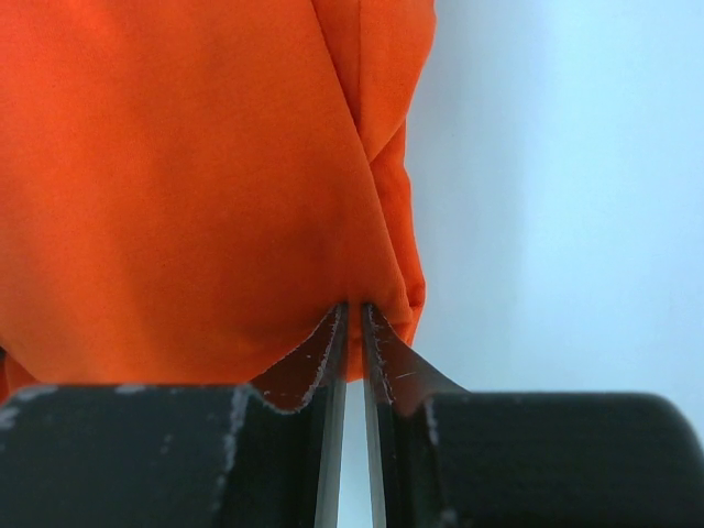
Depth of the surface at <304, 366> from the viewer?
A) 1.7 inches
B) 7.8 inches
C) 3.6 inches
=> C
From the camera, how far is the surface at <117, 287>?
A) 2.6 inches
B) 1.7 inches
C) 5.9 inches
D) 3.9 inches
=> C
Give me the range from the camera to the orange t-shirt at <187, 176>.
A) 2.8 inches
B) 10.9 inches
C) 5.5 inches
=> C
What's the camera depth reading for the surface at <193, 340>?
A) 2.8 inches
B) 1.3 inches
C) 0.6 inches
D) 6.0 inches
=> D
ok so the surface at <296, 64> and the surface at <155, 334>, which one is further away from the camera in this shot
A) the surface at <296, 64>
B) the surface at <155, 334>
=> B
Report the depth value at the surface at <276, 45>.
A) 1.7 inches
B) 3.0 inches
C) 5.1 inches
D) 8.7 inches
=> C
